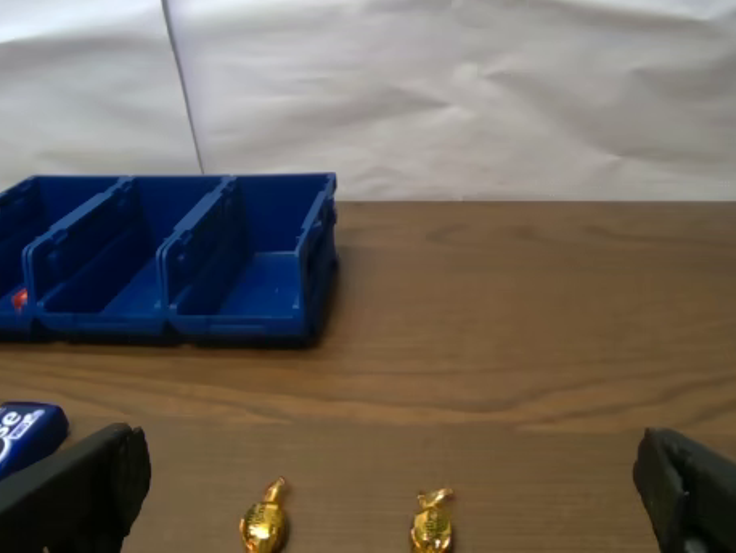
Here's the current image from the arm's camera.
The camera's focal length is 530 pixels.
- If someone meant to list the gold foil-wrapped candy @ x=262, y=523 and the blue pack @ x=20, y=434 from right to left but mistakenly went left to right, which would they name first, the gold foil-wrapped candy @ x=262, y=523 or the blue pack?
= the blue pack
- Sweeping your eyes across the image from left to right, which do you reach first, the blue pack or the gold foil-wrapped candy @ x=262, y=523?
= the blue pack
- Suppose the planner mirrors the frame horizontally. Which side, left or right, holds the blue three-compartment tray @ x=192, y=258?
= right
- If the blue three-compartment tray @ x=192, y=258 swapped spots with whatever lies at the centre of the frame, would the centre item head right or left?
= left
